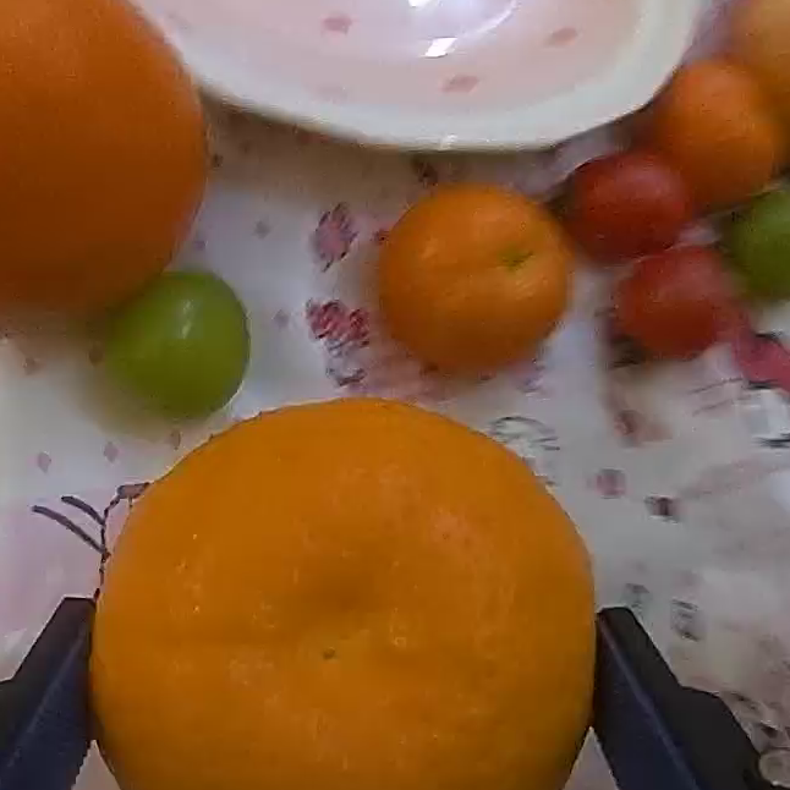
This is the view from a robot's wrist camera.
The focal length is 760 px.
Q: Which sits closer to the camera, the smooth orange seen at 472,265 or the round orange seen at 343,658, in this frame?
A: It looks like the round orange is nearer.
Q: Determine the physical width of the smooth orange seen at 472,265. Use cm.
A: 4.6 cm, roughly.
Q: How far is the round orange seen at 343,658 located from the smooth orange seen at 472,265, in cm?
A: Somewhere around 10.1 cm.
